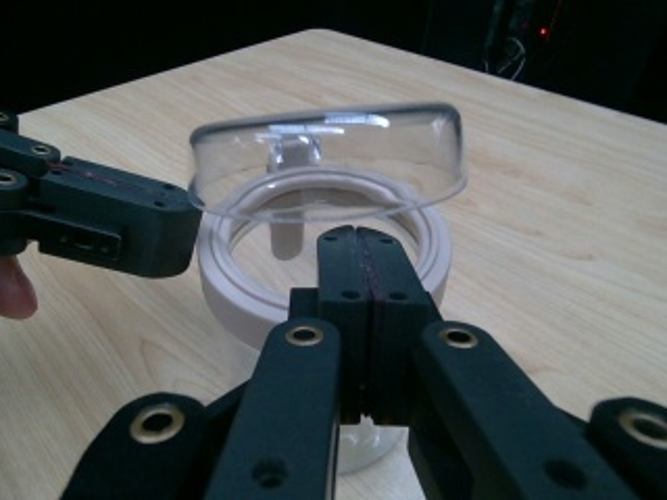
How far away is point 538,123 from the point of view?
41.3 cm

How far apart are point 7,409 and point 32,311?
8.3cm

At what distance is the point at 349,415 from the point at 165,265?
71 millimetres

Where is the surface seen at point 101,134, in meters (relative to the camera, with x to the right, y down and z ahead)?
(-0.203, -0.101, 0.386)

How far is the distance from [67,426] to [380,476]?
0.13m

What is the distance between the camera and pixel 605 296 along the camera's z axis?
0.833ft

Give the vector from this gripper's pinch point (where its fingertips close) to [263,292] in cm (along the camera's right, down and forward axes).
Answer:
(-2.2, 0.4, 0.1)

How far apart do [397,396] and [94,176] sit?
0.10 meters

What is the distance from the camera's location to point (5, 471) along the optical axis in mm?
171

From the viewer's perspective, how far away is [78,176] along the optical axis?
0.12m

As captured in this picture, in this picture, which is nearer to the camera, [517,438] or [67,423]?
[517,438]

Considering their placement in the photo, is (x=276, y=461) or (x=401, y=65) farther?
(x=401, y=65)

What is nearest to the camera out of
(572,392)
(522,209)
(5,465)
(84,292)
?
(5,465)

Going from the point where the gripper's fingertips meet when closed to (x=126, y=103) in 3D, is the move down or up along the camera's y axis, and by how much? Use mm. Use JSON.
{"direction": "up", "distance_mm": 150}

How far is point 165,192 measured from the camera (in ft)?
0.41

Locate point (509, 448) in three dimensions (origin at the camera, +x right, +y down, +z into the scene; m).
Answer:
(0.019, 0.022, 0.050)

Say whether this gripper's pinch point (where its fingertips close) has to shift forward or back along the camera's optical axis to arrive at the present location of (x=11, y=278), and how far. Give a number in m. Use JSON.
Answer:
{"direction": "forward", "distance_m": 0.026}

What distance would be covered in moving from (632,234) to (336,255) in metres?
0.28

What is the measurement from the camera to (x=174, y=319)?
0.760 ft

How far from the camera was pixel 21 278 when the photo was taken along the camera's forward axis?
141 millimetres

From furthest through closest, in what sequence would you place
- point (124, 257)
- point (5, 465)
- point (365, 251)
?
1. point (5, 465)
2. point (124, 257)
3. point (365, 251)

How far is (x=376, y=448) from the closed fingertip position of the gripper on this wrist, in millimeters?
101

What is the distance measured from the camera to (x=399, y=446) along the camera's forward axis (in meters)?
0.18

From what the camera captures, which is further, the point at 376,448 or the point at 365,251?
the point at 376,448

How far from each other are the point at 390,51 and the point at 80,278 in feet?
1.50

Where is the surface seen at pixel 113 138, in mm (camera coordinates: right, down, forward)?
(-188, -96, 379)

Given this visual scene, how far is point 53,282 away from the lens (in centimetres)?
24.9
